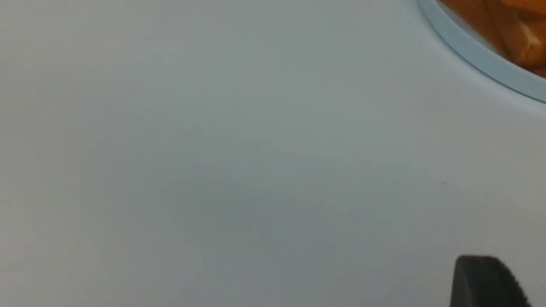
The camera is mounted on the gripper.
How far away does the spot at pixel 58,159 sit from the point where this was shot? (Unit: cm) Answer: Roughly 26.0 centimeters from the viewpoint.
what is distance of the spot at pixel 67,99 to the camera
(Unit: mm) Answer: Close to 282 millimeters.
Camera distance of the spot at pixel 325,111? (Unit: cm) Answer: 30.9 centimeters.
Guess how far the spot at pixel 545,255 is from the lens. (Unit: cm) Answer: About 27.8 centimeters.
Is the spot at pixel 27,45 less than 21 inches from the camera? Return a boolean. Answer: true
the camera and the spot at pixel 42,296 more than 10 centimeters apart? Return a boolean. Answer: true
